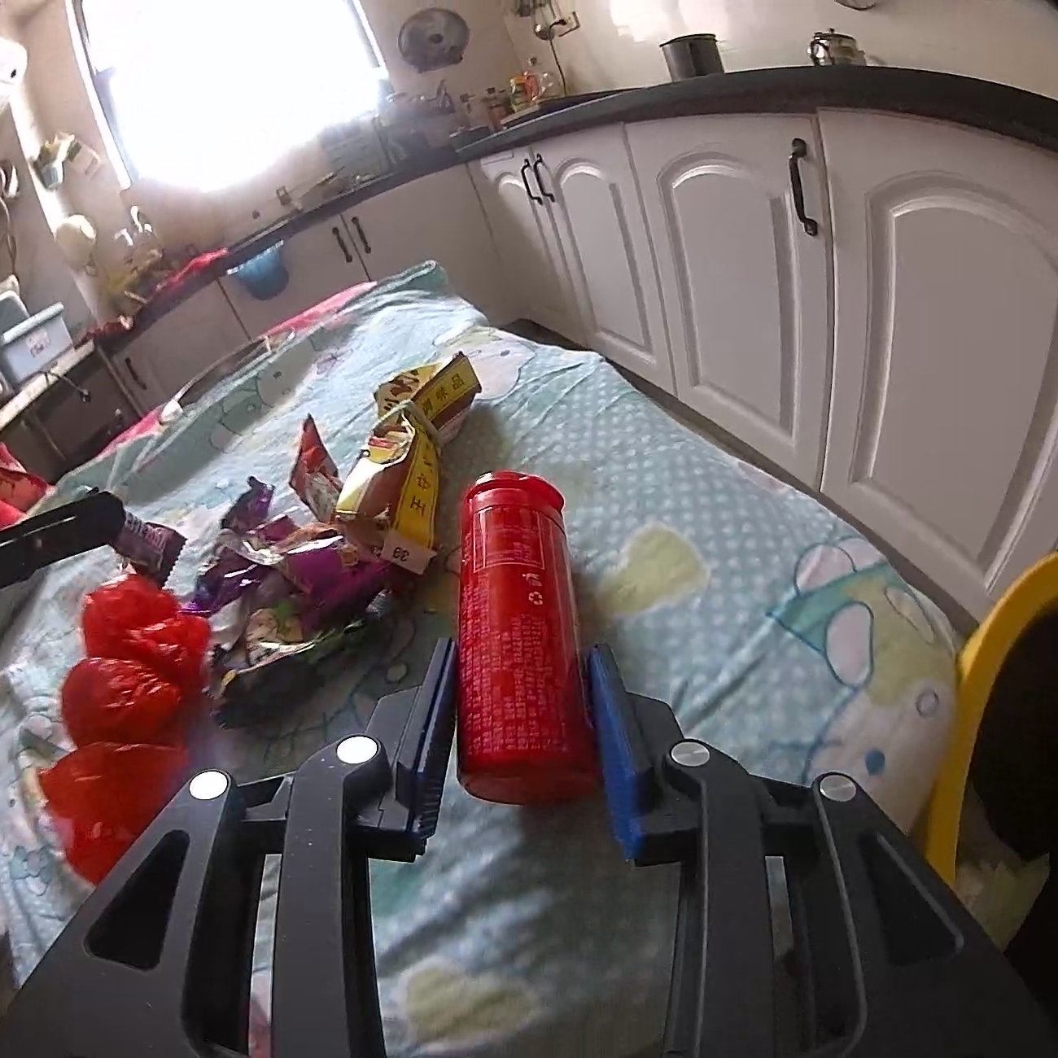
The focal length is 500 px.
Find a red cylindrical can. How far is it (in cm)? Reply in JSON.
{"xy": [525, 725], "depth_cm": 9.6}
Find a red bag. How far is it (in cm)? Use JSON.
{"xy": [113, 699], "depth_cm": 12.1}
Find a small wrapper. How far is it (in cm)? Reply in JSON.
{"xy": [389, 490], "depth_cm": 17.0}
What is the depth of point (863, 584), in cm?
12.9
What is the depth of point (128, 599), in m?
0.159
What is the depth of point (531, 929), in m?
0.087
